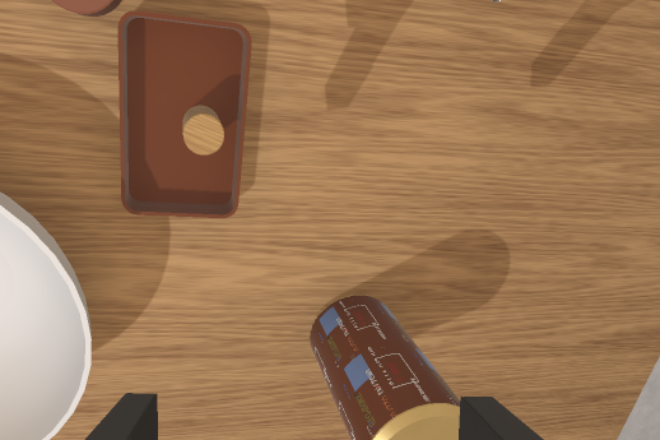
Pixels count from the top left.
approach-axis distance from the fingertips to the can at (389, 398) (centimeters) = 10.0
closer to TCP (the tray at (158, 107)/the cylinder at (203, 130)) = cylinder
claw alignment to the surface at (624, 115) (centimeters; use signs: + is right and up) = [23.5, 12.7]
